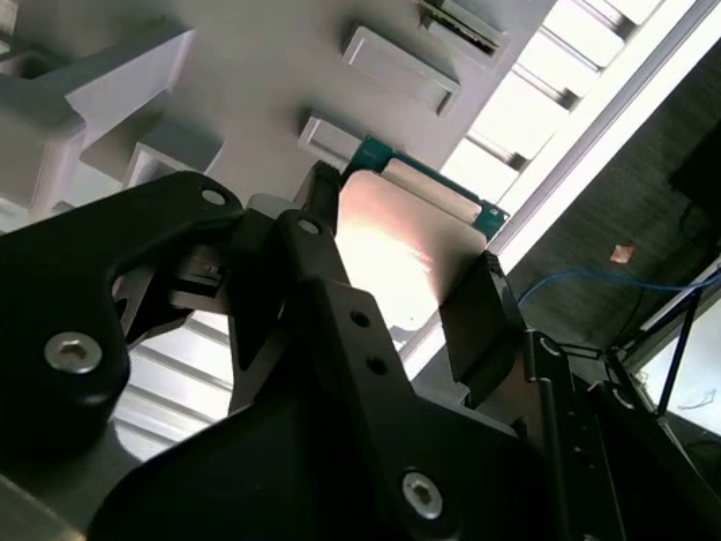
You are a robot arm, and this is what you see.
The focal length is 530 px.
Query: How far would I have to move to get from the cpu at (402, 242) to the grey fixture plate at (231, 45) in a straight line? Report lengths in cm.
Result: 16.5 cm
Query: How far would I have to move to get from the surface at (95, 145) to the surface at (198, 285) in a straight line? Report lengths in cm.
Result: 21.9 cm
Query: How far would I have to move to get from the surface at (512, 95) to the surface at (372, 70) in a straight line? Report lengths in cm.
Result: 7.5 cm
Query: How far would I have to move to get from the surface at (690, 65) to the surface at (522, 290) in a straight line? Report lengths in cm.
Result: 112.8 cm
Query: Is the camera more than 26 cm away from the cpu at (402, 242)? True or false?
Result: False
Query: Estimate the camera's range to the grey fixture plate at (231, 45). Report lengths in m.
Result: 0.254 m
